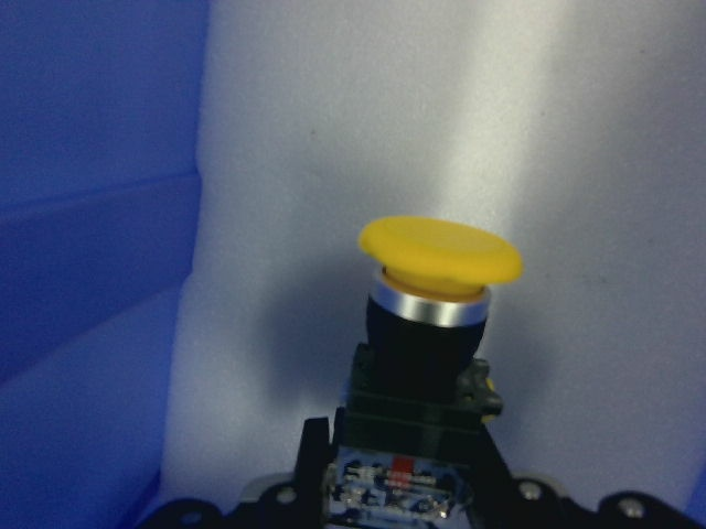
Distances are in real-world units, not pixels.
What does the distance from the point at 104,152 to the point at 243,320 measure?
0.08 m

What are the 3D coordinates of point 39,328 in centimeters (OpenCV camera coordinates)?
(-7.3, 1.5, 11.9)

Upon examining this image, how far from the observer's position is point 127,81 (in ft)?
0.44

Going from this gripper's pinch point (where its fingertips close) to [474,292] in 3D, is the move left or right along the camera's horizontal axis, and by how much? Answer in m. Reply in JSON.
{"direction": "right", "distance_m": 0.020}

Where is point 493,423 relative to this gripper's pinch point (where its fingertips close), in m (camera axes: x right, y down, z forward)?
(0.040, 0.002, 0.033)

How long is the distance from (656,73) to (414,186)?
0.08m

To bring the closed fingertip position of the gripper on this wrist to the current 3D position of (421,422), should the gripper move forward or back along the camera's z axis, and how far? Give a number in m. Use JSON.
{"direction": "back", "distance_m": 0.025}

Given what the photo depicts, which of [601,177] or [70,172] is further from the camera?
[601,177]

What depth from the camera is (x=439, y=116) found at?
0.17m

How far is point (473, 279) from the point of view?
0.434ft

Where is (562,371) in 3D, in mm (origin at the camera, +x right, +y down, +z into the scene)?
(75, 39, 186)

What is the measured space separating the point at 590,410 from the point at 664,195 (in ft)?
0.26

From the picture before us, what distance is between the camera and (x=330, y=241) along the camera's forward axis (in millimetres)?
185

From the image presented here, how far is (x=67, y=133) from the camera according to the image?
117 mm

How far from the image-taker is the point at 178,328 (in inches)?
7.95

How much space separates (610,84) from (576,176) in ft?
0.10

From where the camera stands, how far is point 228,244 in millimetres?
190

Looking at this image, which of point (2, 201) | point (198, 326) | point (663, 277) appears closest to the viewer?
point (2, 201)

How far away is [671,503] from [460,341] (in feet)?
0.42

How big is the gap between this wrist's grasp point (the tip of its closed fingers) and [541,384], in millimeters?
65

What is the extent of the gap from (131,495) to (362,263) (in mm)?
124

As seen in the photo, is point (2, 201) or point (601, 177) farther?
point (601, 177)

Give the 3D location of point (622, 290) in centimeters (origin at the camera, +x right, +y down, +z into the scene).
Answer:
(9.2, 0.9, 17.7)

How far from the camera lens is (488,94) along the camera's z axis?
6.61 inches

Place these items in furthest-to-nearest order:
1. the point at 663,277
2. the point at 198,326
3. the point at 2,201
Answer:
the point at 198,326 > the point at 663,277 > the point at 2,201

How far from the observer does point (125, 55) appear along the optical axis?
132mm

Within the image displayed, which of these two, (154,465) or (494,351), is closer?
(494,351)
